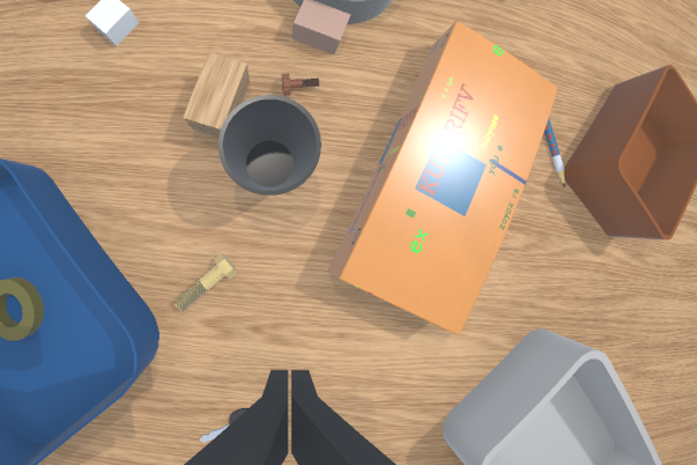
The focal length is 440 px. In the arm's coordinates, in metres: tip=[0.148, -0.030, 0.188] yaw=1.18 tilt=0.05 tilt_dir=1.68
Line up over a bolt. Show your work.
Bolt: pixel (207, 281)
Where the gripper would land: (278, 301)
Gap right in the picture ≈ -0.060 m
Gap up in the picture ≈ 0.020 m
Picture right, in the arm's axes = (cos(yaw), sin(yaw)) = (cos(1.18), sin(1.18)) = (0.381, 0.925)
Picture up, in the arm's axes = (-sin(yaw), cos(yaw)) = (-0.925, 0.381)
Move = gap right × picture right + gap up × picture up = -0.060 × (0.381, 0.925) + 0.020 × (-0.925, 0.381) = (-0.041, -0.048) m
Goal = tip + move = (0.148, -0.030) + (-0.041, -0.048) = (0.107, -0.078) m
Distance to move = √((-0.041)² + (-0.048)²) = 0.063 m
Lined up before the move (within 0.02 m)? 0.063 ≥ 0.02, so no
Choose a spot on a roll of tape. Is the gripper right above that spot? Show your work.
Roll of tape: pixel (2, 314)
Where the gripper would land: (278, 301)
Gap right in the picture ≈ -0.265 m
Gap up in the picture ≈ -0.016 m
Picture right, in the arm's axes = (cos(yaw), sin(yaw)) = (cos(1.18), sin(1.18)) = (0.381, 0.925)
Picture up, in the arm's axes = (-sin(yaw), cos(yaw)) = (-0.925, 0.381)
Move = gap right × picture right + gap up × picture up = -0.265 × (0.381, 0.925) + (-0.016) × (-0.925, 0.381) = (-0.086, -0.251) m
Goal = tip + move = (0.148, -0.030) + (-0.086, -0.251) = (0.062, -0.281) m
Distance to move = √((-0.086)² + (-0.251)²) = 0.265 m
Lined up (within 0.02 m)? 0.265 ≥ 0.02, so no
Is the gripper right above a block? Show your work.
Block: pixel (216, 93)
Where the gripper would land: (278, 301)
Gap right in the picture ≈ -0.050 m
Gap up in the picture ≈ 0.168 m
Picture right, in the arm's axes = (cos(yaw), sin(yaw)) = (cos(1.18), sin(1.18)) = (0.381, 0.925)
Picture up, in the arm's axes = (-sin(yaw), cos(yaw)) = (-0.925, 0.381)
Move = gap right × picture right + gap up × picture up = -0.050 × (0.381, 0.925) + 0.168 × (-0.925, 0.381) = (-0.174, 0.018) m
Goal = tip + move = (0.148, -0.030) + (-0.174, 0.018) = (-0.026, -0.012) m
Distance to move = √((-0.174)² + 0.018²) = 0.175 m
Lined up (within 0.02 m)? 0.175 ≥ 0.02, so no
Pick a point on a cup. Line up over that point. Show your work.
Cup: pixel (269, 145)
Where the gripper would land: (278, 301)
Gap right in the picture ≈ -0.009 m
Gap up in the picture ≈ 0.135 m
Picture right, in the arm's axes = (cos(yaw), sin(yaw)) = (cos(1.18), sin(1.18)) = (0.381, 0.925)
Picture up, in the arm's axes = (-sin(yaw), cos(yaw)) = (-0.925, 0.381)
Move = gap right × picture right + gap up × picture up = -0.009 × (0.381, 0.925) + 0.135 × (-0.925, 0.381) = (-0.128, 0.043) m
Goal = tip + move = (0.148, -0.030) + (-0.128, 0.043) = (0.020, 0.013) m
Distance to move = √((-0.128)² + 0.043²) = 0.135 m
Lined up before the move (within 0.02 m)? 0.135 ≥ 0.02, so no
